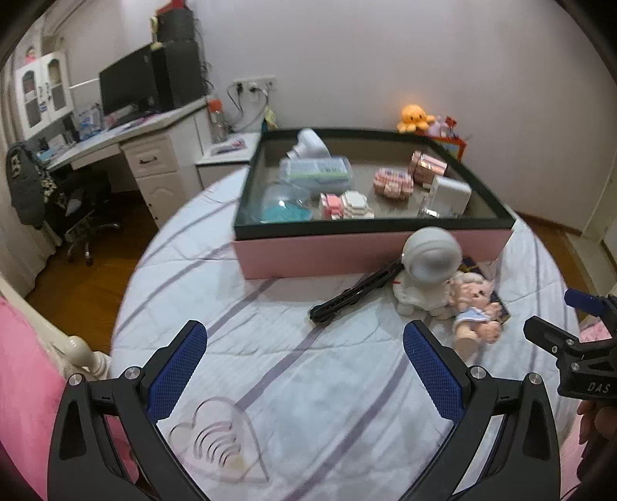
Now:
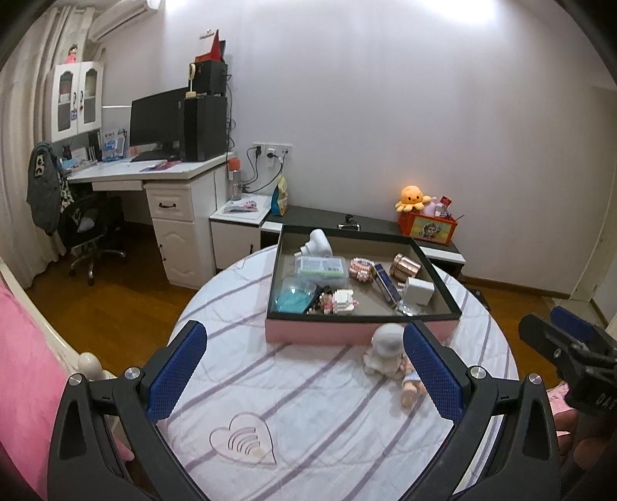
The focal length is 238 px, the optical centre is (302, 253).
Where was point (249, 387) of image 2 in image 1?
[219, 355]
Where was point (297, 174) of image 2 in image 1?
[284, 105]
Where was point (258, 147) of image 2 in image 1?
[239, 84]
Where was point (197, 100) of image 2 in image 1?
[164, 49]
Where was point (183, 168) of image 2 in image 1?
[159, 118]
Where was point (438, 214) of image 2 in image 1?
[444, 135]
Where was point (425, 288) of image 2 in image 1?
[459, 189]
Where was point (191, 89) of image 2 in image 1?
[156, 41]
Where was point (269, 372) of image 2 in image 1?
[248, 327]
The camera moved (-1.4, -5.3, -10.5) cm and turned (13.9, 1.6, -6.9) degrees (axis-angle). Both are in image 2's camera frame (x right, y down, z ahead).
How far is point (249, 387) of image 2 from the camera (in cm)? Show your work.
Match in image 1: (219, 355)
Lens distortion: too large to triangulate
Estimated depth ≈ 23.5 cm
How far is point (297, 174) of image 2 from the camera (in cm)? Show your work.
Match in image 1: (284, 105)
Lens distortion: too large to triangulate
Estimated depth ≈ 141.6 cm
